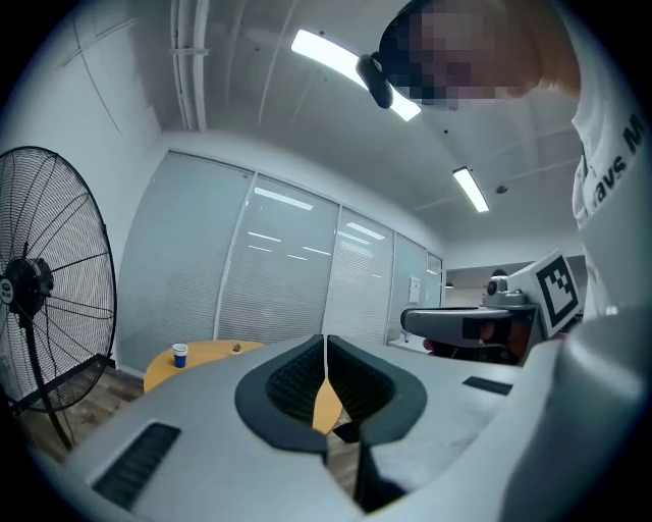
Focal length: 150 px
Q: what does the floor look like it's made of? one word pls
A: wood
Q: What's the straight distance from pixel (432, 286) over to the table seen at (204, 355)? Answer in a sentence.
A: Taking depth into account, pixel (432, 286) and the table seen at (204, 355) are 3.9 metres apart.
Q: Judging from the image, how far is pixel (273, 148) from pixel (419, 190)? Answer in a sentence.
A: Pixel (273, 148) and pixel (419, 190) are 3.0 metres apart.
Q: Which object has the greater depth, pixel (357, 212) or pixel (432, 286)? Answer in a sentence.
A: In terms of distance to the camera, between pixel (357, 212) and pixel (432, 286) the larger belongs to pixel (432, 286).
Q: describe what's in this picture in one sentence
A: a fisheye view past a gripper's grey body and black jaws into a white room with a big fan, a yellow table with a cup on it, blinds behind glass panels, and a person in a white shirt leaning in with their face blurred out.
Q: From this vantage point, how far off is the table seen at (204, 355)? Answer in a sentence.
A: The table seen at (204, 355) appears at a camera distance of 0.7 metres.
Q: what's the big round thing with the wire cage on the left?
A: it's a large black fan on a stand.
